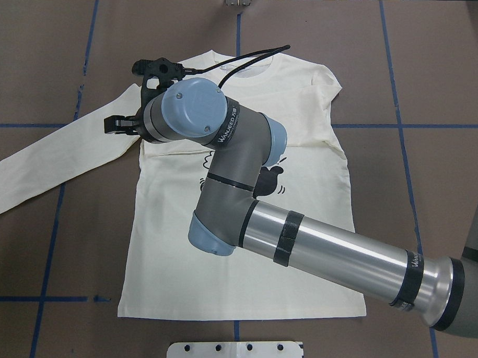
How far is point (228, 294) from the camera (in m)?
0.76
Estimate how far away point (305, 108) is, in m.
0.90
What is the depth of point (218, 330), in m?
0.74
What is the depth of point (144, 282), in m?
0.76
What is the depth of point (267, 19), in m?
1.02
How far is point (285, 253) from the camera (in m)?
0.50
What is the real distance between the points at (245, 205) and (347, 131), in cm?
46.9
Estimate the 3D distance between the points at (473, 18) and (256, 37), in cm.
61.6
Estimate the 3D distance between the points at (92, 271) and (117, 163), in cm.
24.8
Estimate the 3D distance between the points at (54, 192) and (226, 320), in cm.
47.9
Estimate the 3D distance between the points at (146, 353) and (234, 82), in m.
0.65
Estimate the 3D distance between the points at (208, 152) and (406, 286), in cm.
53.2
